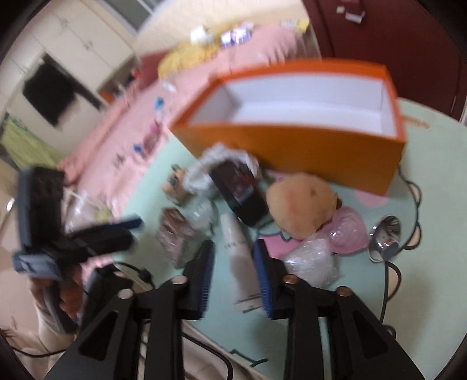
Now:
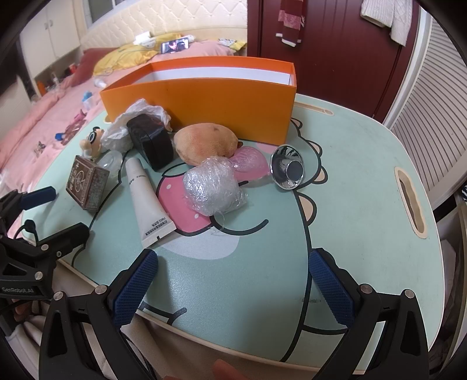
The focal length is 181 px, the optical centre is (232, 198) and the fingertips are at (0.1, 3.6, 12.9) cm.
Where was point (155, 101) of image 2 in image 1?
[236, 143]
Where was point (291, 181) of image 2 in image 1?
[385, 253]
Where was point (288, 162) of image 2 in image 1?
[384, 238]
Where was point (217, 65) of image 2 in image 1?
[297, 76]
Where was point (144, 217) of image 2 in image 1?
[242, 287]
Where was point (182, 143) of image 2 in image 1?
[277, 211]
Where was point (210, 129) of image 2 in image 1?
[307, 193]
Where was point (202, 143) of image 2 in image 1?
[299, 217]
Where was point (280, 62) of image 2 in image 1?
[370, 69]
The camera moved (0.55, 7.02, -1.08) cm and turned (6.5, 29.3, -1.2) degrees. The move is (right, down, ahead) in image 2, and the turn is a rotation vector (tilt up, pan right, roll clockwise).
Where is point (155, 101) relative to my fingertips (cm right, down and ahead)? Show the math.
In image 1: (236, 143)
Lens distortion: too large to triangulate
Estimated depth ≈ 16.2 cm
Right of the camera ≈ -8.4 cm
Down from the camera ≈ -10.4 cm
Offset = (right, down, depth) - fingertips = (-8.4, -10.4, 16.2) - (0.1, 3.6, 12.9) = (-8.5, -14.0, 3.3) cm
Between the fingers? no
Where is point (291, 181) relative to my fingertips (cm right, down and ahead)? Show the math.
In image 1: (385, 253)
Lens distortion: too large to triangulate
Estimated depth ≈ 14.3 cm
Right of the camera = (x - centre x) * depth / focal length = (291 - 232) * 14.3 / 181 = 4.7 cm
Down from the camera = (y - centre y) * depth / focal length = (181 - 198) * 14.3 / 181 = -1.3 cm
Offset = (right, down, depth) - fingertips = (4.7, -1.3, 14.3) - (0.1, 3.6, 12.9) = (4.6, -4.9, 1.4) cm
Between the fingers? no
